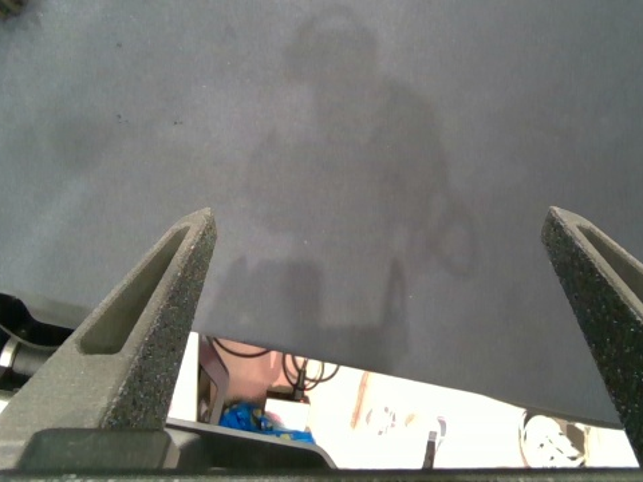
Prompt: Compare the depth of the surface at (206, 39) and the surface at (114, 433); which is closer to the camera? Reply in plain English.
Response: Between the surface at (114, 433) and the surface at (206, 39), the nearer to the camera turns out to be the surface at (114, 433).

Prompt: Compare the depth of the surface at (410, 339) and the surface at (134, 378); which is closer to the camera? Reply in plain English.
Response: Between the surface at (134, 378) and the surface at (410, 339), the nearer to the camera turns out to be the surface at (134, 378).

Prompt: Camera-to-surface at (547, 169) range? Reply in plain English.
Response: The range from the camera to the surface at (547, 169) is 29.9 cm.

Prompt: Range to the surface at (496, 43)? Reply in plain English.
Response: The surface at (496, 43) lies at roughly 29.6 cm from the camera.

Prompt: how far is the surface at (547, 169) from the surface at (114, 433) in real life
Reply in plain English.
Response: Straight-line distance, the surface at (114, 433) to the surface at (547, 169): 31.3 cm.

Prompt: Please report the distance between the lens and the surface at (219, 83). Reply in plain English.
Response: Along the camera's viewing axis, the surface at (219, 83) is 27.6 cm out.

